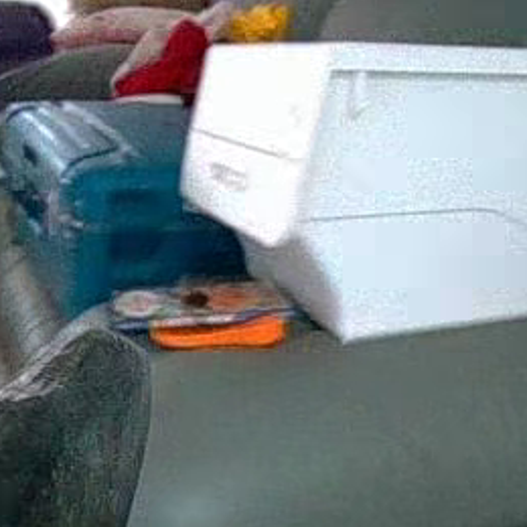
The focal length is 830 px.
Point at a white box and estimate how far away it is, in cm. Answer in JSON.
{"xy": [404, 179], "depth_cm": 78.1}
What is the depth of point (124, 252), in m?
1.024
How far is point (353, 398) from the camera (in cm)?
75.0
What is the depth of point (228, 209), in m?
0.864
